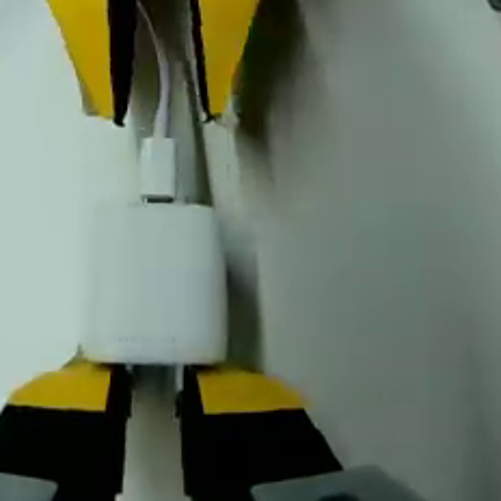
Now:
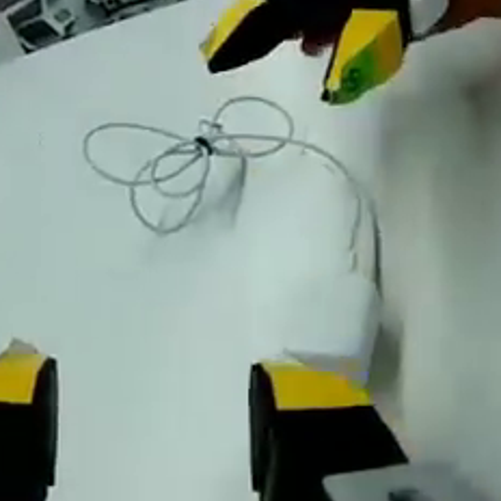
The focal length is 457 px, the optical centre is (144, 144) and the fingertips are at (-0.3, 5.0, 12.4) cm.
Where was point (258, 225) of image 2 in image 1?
[4, 61]
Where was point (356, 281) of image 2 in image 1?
[187, 211]
